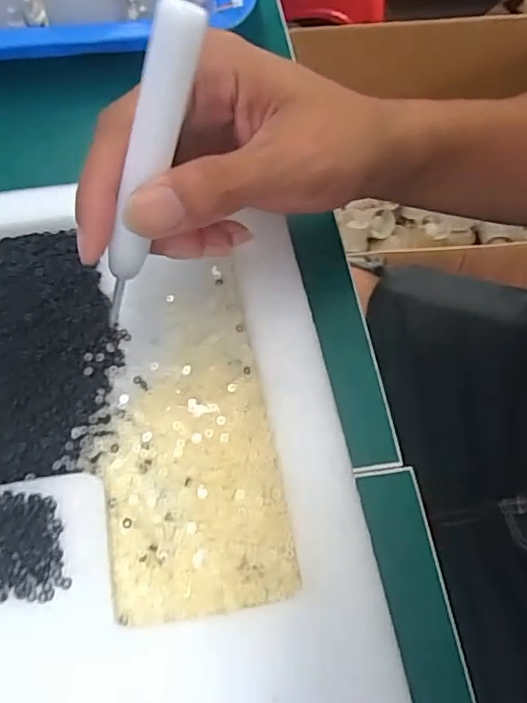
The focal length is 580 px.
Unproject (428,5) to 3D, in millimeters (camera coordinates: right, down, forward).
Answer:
(394, -836, 1375)

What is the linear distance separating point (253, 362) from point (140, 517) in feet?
0.268

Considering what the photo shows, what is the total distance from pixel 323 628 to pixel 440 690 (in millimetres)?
53

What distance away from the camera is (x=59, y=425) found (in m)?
0.245

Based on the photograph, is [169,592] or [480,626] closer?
[169,592]

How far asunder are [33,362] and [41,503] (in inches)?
2.42

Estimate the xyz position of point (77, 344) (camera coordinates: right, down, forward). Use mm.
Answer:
(-85, -4, 257)

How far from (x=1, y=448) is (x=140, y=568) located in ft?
0.250

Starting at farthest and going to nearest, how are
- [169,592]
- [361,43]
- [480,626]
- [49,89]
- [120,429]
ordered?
[361,43] > [480,626] > [49,89] > [120,429] > [169,592]

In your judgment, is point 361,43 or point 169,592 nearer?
point 169,592

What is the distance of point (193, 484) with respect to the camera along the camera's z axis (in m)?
0.244

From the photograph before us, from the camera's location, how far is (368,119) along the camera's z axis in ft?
0.747

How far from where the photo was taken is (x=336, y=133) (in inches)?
8.25

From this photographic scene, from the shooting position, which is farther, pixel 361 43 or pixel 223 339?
pixel 361 43

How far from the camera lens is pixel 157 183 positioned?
0.611 ft

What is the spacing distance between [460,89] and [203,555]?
0.878 meters

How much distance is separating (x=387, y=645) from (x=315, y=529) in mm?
44

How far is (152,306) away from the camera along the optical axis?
0.278 m

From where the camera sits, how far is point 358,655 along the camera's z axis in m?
0.215

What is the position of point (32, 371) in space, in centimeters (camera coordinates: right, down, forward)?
(-10.2, 0.9, 24.9)

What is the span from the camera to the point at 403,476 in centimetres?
26.9

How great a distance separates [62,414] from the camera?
0.247 m

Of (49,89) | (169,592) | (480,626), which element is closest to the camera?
(169,592)
